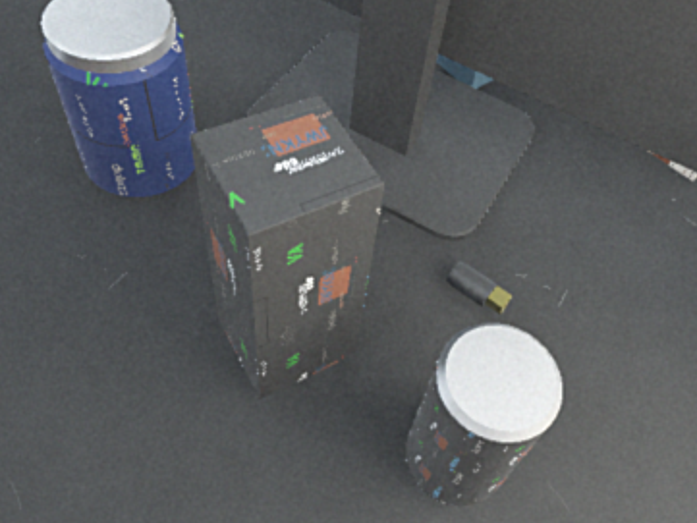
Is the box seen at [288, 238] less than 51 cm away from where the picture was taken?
Yes.
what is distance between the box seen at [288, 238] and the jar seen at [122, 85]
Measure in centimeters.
19.6 cm.
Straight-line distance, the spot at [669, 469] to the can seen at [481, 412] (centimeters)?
20.0 cm.
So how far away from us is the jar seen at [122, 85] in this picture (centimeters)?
45.8 cm.
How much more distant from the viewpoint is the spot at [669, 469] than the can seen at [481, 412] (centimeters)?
11.6 cm.
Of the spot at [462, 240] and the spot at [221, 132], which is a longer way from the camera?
The spot at [462, 240].
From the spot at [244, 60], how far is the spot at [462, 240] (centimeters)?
26.9 cm.
